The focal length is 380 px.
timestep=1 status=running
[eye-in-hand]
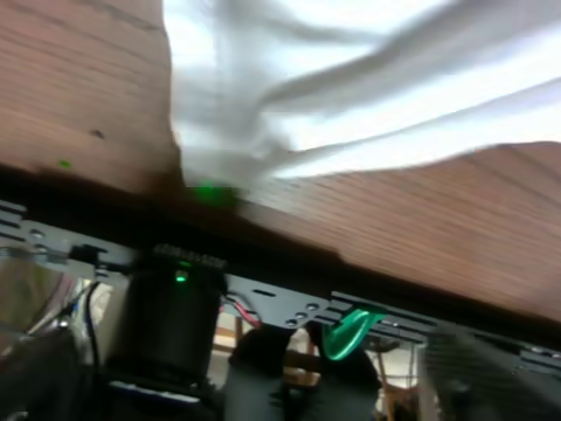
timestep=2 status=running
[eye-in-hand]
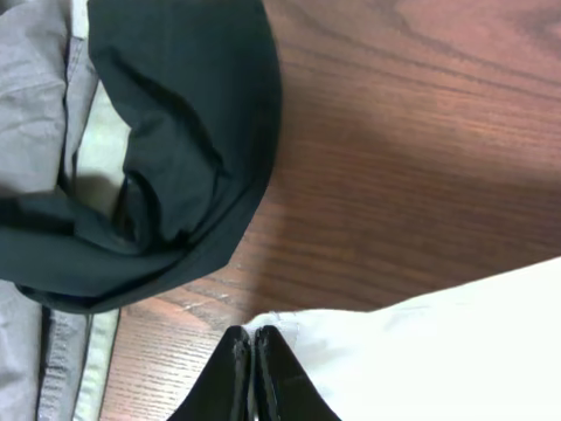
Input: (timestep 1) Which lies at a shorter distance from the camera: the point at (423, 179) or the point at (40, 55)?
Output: The point at (40, 55).
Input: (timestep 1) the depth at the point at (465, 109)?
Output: 15.4 centimeters.
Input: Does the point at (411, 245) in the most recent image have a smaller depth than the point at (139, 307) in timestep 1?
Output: No.
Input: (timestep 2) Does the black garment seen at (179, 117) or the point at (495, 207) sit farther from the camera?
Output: The point at (495, 207).
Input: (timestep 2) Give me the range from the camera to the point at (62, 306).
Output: 21.8 centimeters.
